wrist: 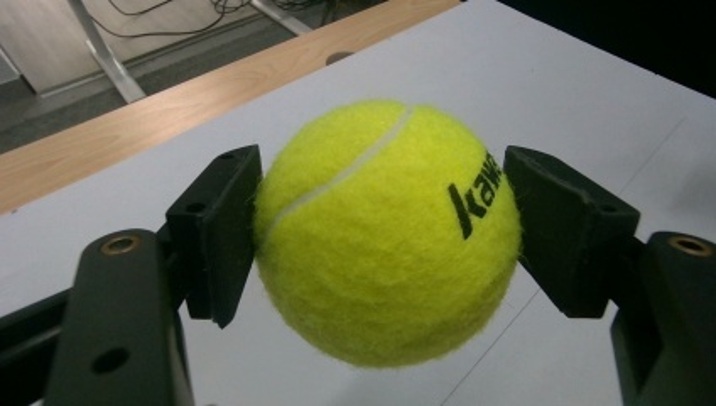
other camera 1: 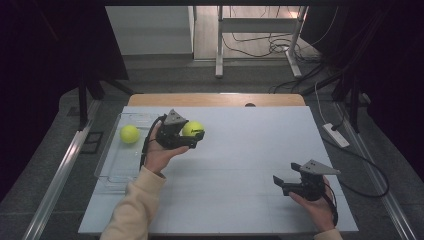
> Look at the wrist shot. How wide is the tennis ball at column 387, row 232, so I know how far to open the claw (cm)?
Around 6.6cm.
